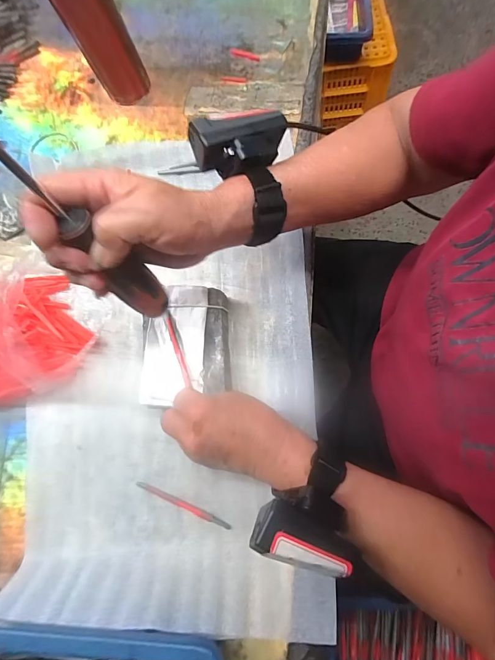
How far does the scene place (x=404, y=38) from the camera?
3.604 ft

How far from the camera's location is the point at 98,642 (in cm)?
29.9

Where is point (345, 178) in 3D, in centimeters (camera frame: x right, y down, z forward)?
(8.0, -12.1, 27.3)

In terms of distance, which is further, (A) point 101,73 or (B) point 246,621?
(A) point 101,73

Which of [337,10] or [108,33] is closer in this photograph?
[108,33]

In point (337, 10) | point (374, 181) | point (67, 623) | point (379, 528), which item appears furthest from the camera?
point (337, 10)

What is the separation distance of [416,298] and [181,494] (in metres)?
0.301

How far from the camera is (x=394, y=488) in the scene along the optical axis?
0.264m

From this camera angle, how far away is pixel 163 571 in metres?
0.354

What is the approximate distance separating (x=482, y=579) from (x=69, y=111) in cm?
65.2

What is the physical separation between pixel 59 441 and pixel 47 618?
0.149 m

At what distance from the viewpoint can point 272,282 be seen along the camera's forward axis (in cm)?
39.9

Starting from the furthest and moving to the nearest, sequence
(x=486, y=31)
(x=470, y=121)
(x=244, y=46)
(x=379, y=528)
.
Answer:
(x=486, y=31) > (x=244, y=46) > (x=379, y=528) > (x=470, y=121)

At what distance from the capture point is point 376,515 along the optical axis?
0.831ft

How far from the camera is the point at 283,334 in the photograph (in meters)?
0.383

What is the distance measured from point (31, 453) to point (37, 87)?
47.1cm

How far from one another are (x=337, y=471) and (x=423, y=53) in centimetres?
138.4

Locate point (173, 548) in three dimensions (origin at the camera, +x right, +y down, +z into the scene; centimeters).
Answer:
(-6.9, 21.5, 36.9)

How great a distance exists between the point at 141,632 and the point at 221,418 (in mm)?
187

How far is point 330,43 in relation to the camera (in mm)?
721

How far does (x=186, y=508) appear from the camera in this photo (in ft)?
1.228

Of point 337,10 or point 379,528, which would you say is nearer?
point 379,528

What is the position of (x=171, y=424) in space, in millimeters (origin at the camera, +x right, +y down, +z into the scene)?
(-60, 79, 312)
